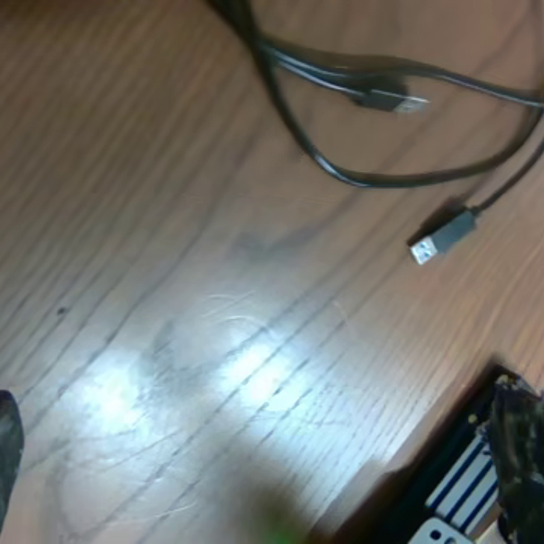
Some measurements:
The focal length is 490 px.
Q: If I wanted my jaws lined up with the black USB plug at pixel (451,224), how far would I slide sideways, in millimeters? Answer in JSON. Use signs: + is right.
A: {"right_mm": 115}
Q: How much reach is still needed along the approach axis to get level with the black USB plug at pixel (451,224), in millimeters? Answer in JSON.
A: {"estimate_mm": 193}
